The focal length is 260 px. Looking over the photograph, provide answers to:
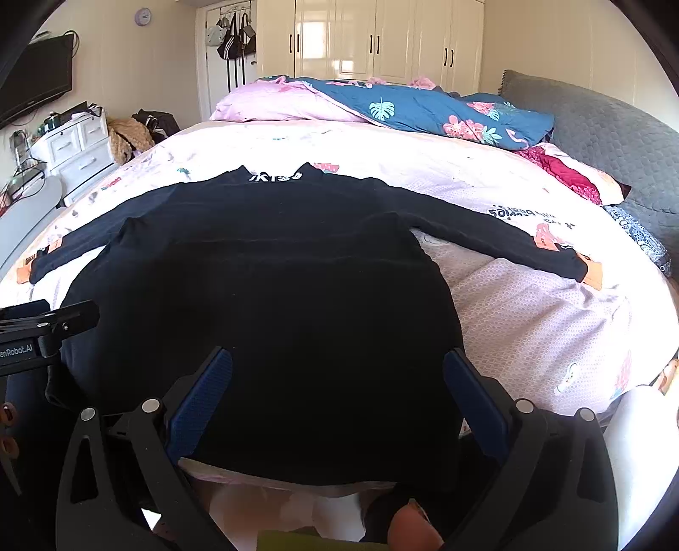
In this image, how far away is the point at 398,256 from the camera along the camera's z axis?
9.94 inches

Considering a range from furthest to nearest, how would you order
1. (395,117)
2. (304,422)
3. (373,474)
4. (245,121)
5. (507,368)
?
(245,121) > (395,117) > (507,368) > (304,422) > (373,474)

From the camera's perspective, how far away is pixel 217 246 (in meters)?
0.264

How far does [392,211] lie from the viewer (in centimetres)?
31.9

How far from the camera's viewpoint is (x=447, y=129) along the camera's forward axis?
92.4cm

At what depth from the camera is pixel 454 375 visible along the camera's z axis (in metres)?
0.097

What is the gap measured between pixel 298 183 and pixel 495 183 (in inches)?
17.49

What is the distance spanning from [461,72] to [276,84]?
2208mm

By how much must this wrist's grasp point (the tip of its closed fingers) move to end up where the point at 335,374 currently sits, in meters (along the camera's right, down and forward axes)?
(-0.003, 0.025, 0.029)

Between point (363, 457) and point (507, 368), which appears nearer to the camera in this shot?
point (363, 457)

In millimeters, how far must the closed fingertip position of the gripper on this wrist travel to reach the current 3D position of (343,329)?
53

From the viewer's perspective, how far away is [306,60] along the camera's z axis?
1932mm

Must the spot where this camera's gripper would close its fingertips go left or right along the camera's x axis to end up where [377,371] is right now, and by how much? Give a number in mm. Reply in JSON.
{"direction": "right", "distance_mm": 24}

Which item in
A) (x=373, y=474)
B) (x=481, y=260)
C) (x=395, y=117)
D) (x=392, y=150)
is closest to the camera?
(x=373, y=474)

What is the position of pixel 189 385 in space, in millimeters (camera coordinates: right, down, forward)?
(-53, 38, 76)

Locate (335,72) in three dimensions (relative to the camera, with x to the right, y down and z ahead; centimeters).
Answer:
(-2.0, -210.3, 203.8)

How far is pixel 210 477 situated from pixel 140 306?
0.166 meters

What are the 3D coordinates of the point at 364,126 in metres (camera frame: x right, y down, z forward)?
(0.113, -0.641, 0.956)

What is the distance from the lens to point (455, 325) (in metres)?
0.176

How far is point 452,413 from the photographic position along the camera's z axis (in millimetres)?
136

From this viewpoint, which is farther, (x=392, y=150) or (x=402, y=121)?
(x=402, y=121)

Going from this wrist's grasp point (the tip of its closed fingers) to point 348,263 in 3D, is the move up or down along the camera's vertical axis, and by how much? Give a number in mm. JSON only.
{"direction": "up", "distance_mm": 50}

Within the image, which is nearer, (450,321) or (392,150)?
(450,321)

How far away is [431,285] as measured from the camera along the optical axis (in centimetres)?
20.4

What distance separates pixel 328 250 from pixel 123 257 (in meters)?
0.252

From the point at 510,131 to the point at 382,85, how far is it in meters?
0.655

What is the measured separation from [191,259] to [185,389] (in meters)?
0.207
